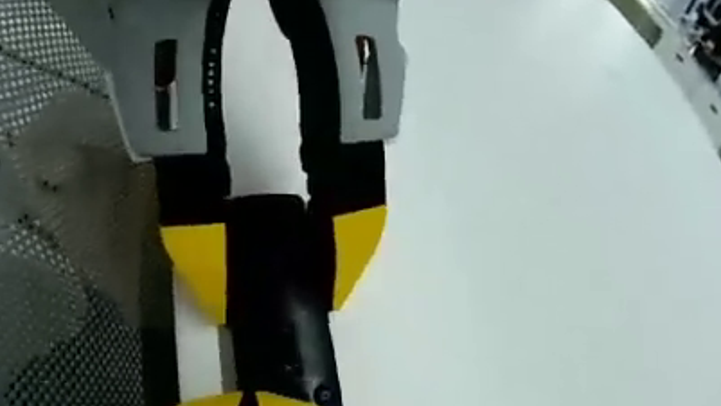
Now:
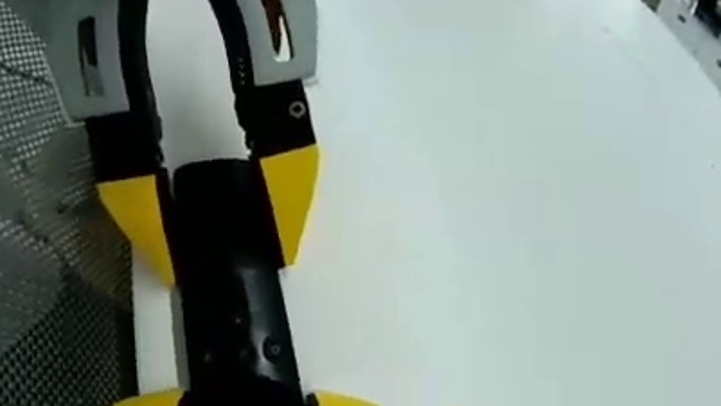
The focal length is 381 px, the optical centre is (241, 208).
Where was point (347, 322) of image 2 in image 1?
[381, 362]
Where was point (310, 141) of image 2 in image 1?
[381, 201]
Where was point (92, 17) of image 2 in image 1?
[174, 40]
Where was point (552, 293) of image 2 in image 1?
[549, 338]
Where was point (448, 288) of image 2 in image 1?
[466, 332]
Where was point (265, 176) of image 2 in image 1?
[335, 233]
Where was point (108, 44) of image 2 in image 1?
[190, 74]
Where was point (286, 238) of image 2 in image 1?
[340, 287]
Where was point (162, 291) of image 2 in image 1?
[209, 328]
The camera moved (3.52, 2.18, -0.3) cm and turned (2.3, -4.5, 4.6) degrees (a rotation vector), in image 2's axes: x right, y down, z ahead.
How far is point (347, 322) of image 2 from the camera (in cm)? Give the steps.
In image 1: (381, 362)
Lens distortion: too large to triangulate
Estimated depth ~ 14.2 cm
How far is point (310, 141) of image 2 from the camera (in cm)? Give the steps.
In image 1: (381, 201)
Lens distortion: small
With the camera's turn undone = (381, 201) rotated by (-2.3, 4.5, -4.6) degrees = (415, 204)
Parallax in x = 415 - 310 = 105 px
Pixels from centre = 415 - 241 = 174 px
Depth = (focal length * move right - pixels from centre * move ahead) / parallax = (381 * 3.52 - 174 * (-0.3)) / 105 = (1341.12 - (-52.2)) / 105 = 1393.32 / 105 = 13.3 cm
